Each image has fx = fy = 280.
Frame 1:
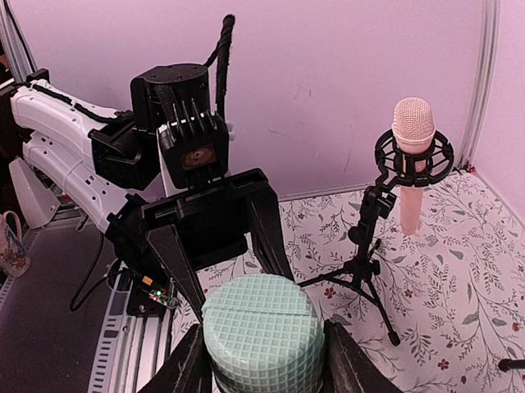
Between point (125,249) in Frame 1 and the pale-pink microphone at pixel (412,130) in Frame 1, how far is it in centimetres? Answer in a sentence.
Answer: The distance of the pale-pink microphone at pixel (412,130) in Frame 1 from point (125,249) in Frame 1 is about 40.7 centimeters.
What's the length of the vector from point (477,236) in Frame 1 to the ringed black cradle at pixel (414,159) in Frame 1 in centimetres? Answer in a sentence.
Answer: The straight-line distance between point (477,236) in Frame 1 and the ringed black cradle at pixel (414,159) in Frame 1 is 31.6 centimeters.
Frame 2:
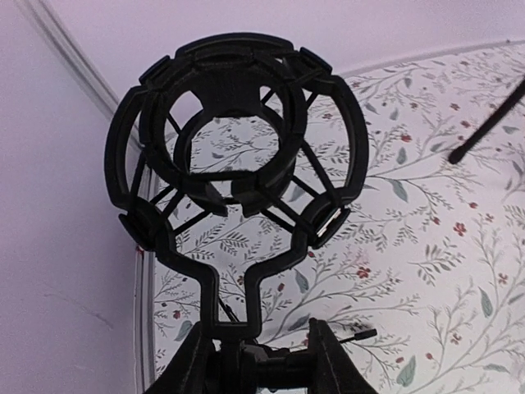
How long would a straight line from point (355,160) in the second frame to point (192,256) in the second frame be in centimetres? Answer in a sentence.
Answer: Between point (355,160) in the second frame and point (192,256) in the second frame, the distance is 30.7 centimeters.
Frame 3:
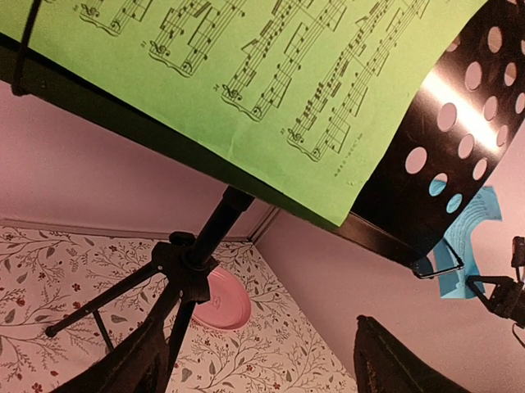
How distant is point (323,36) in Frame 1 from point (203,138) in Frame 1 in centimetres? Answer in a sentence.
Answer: Point (203,138) in Frame 1 and point (323,36) in Frame 1 are 43.8 centimeters apart.
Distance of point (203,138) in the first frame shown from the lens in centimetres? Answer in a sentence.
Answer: Measured from the camera, point (203,138) in the first frame shown is 13.7 centimeters away.
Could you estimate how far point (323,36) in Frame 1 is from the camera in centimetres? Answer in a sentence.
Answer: The depth at point (323,36) in Frame 1 is 45.5 centimeters.
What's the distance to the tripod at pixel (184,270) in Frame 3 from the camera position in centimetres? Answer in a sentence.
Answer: The range from the camera to the tripod at pixel (184,270) in Frame 3 is 22.5 centimeters.
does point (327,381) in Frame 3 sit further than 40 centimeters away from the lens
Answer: Yes.
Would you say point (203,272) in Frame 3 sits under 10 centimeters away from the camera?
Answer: No.
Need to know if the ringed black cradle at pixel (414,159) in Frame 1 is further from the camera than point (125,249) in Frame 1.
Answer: No.
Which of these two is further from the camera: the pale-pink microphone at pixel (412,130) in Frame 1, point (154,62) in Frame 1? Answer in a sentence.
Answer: Of the pale-pink microphone at pixel (412,130) in Frame 1 and point (154,62) in Frame 1, the one sitting further away is point (154,62) in Frame 1.
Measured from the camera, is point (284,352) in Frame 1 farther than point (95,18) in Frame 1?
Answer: No.
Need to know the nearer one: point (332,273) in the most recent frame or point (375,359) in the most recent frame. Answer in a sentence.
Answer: Comparing how far point (332,273) in the most recent frame and point (375,359) in the most recent frame are from the camera, the nearer is point (375,359) in the most recent frame.
